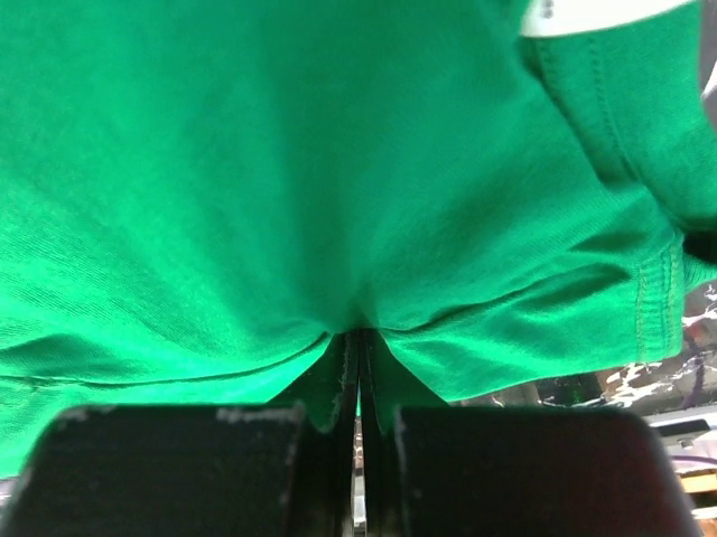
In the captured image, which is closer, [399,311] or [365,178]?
[365,178]

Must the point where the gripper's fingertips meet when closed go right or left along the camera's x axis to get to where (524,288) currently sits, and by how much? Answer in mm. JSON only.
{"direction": "right", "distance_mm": 50}

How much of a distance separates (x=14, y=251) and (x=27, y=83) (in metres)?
0.05

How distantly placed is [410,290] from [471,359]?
0.154ft

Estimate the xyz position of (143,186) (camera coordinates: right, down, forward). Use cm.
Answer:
(-4.6, -1.8, 9.2)

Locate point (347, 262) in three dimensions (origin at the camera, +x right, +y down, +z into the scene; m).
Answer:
(-0.004, -0.003, 0.115)

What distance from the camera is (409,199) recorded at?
0.10m

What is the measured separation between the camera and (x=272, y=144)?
0.09m

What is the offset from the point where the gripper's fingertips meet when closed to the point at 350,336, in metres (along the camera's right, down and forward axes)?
(-0.002, -0.001, -0.021)

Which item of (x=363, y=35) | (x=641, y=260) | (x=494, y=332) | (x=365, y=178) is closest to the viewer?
(x=363, y=35)

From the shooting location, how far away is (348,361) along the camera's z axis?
106 millimetres

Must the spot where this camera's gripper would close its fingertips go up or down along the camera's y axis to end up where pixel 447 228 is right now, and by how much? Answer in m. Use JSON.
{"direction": "up", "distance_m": 0.030}

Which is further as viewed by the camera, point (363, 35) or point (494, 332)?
point (494, 332)

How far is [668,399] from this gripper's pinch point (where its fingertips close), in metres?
0.29

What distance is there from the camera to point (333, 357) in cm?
10.9

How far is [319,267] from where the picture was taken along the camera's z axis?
11.6 centimetres

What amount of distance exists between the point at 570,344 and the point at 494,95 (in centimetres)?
9.8

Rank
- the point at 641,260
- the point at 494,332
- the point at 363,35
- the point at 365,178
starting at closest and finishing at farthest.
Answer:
the point at 363,35 < the point at 365,178 < the point at 641,260 < the point at 494,332

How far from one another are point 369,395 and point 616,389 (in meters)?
0.25

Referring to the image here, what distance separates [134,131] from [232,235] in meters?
0.03

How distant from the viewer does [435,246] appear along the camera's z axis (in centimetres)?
11.2

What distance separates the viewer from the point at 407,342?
14.4 centimetres

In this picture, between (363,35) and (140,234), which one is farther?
(140,234)

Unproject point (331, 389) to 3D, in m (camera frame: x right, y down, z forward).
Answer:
(-0.006, 0.023, 0.088)

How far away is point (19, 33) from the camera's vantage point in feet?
0.22

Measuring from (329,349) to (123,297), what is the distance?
0.06 metres

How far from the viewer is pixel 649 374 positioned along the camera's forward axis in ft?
0.84
